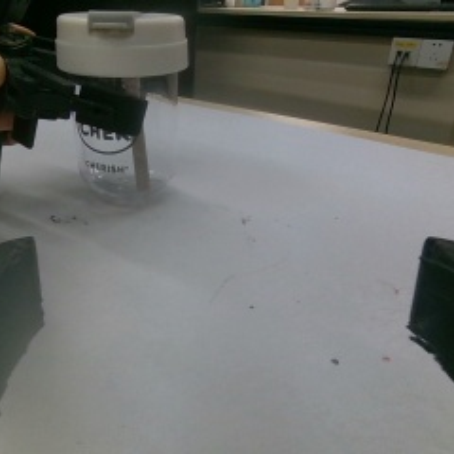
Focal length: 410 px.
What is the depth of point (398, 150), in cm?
40.3
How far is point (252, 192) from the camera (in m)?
0.323
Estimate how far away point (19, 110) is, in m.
0.221
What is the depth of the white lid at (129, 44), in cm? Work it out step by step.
True size ~ 7.8 cm
Edge pixels: (55, 44), (186, 44)
Apparent size = 186 - 55 = 131 px
Depth = focal length * true size / apparent size = 410 * 7.8 / 131 = 24.4 cm
